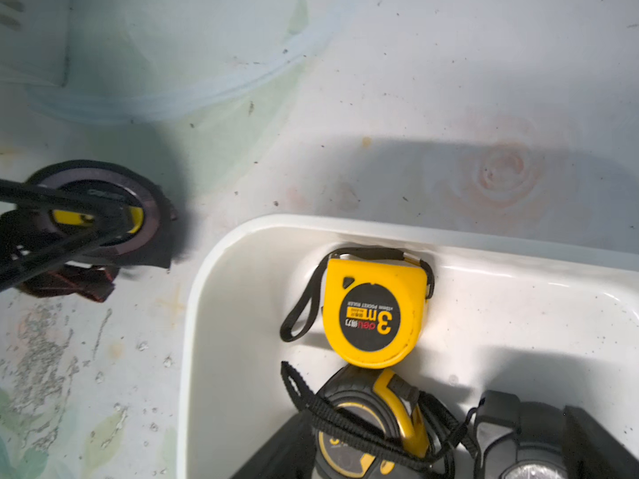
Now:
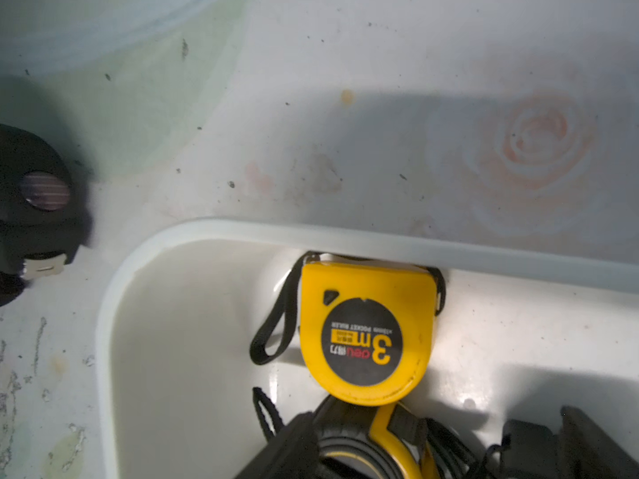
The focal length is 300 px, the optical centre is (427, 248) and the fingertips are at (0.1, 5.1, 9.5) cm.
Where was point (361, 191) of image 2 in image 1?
[374, 209]
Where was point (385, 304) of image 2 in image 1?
[388, 288]
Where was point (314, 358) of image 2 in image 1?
[332, 329]
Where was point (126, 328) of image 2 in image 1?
[208, 295]
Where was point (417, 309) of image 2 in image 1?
[412, 291]
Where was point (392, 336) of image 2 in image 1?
[392, 312]
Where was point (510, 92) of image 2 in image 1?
[482, 140]
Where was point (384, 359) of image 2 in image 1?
[386, 330]
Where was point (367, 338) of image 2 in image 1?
[374, 313]
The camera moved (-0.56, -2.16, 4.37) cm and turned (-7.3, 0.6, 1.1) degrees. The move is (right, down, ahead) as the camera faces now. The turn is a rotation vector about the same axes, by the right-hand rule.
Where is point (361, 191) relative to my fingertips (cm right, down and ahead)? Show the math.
Same point in image 1: (374, 209)
Lens distortion: small
Without the rotation = (374, 209) rotated by (7.3, -0.6, -1.1) degrees = (368, 170)
Disparity in y = 170 − 191 = -21 px
Pixels from centre = 170 − 248 = -78 px
Depth = (focal length × move down − pixels from centre × move ahead) ÷ disparity = (300 × (-2.16) − (-78) × 4.37) ÷ (-21) = (-648 − (-340.86)) ÷ (-21) = -307.14 ÷ (-21) = 14.6 cm
Right of the camera ≈ -3.2 cm
Down from the camera ≈ -2.6 cm
Offset = (right, down, depth) − fingertips = (-3.2, -2.6, 14.6) − (0.1, 5.1, 9.5) = (-3.3, -7.7, 5.1) cm
Would the fingertips close on that exact spot? no
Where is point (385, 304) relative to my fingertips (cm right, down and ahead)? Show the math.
Same point in image 1: (388, 288)
Lens distortion: small
Without the rotation = (388, 288) rotated by (7.3, -0.6, -1.1) degrees = (386, 250)
Disparity in y = 250 − 304 = -54 px
Pixels from centre = 250 − 248 = 2 px
Depth = (focal length × move down − pixels from centre × move ahead) ÷ disparity = (300 × (-2.16) − 2 × 4.37) ÷ (-54) = (-648 − 8.74) ÷ (-54) = -656.74 ÷ (-54) = 12.2 cm
Right of the camera ≈ -1.7 cm
Down from the camera ≈ 2.1 cm
Offset = (right, down, depth) − fingertips = (-1.7, 2.1, 12.2) − (0.1, 5.1, 9.5) = (-1.8, -3.0, 2.7) cm
Would the fingertips close on that exact spot? no
